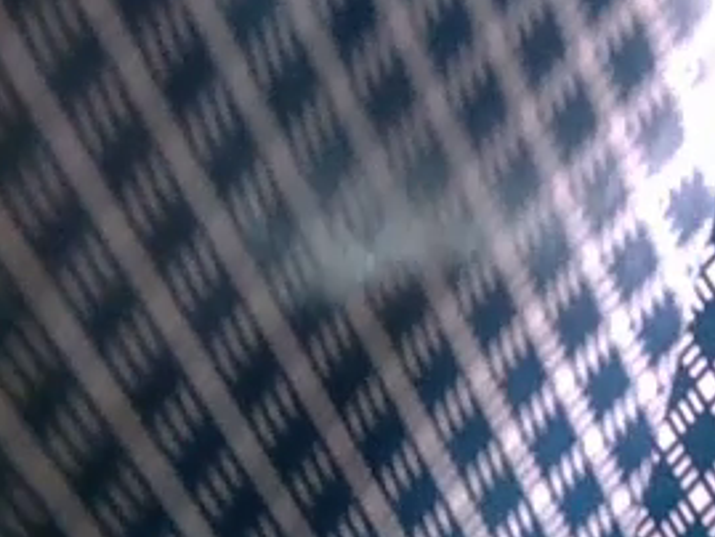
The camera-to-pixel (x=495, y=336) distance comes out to 4 cm.
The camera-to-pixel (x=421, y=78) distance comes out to 4 cm.
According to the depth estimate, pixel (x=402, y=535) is 4 cm from the camera.
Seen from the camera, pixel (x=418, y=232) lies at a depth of 4 cm.
